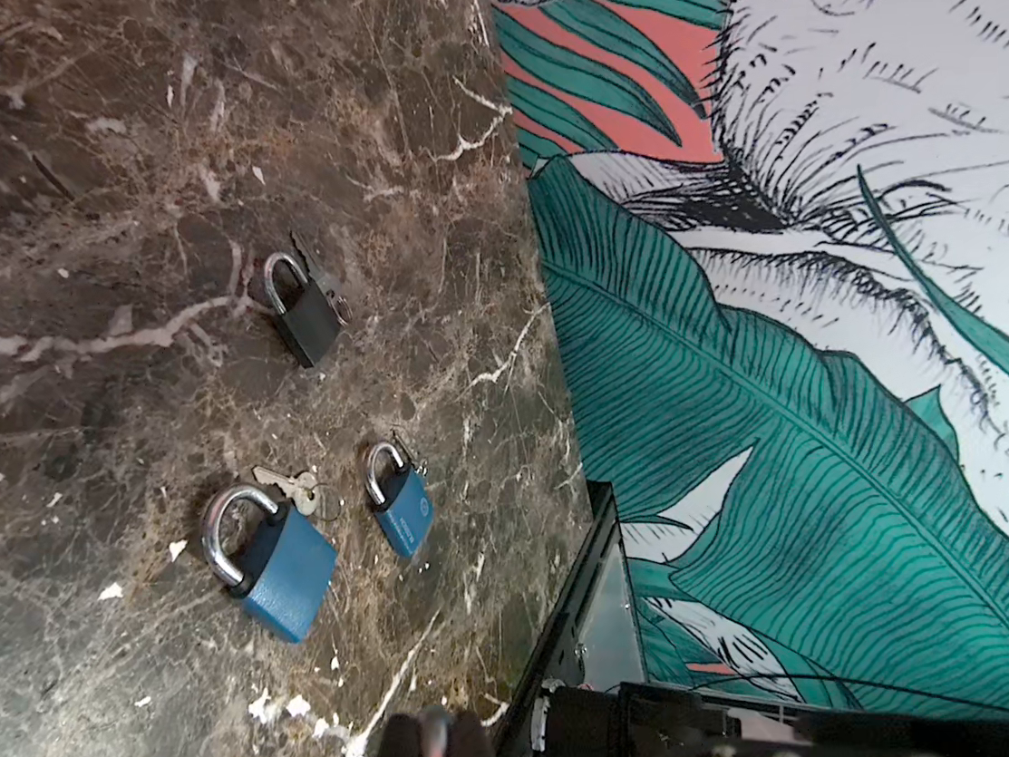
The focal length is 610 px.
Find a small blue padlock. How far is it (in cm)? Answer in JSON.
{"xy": [280, 579], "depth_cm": 26.1}
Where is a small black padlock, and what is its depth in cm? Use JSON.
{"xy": [311, 326], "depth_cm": 29.6}
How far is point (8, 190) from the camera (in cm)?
19.7
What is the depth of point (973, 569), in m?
0.590
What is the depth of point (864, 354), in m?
0.572
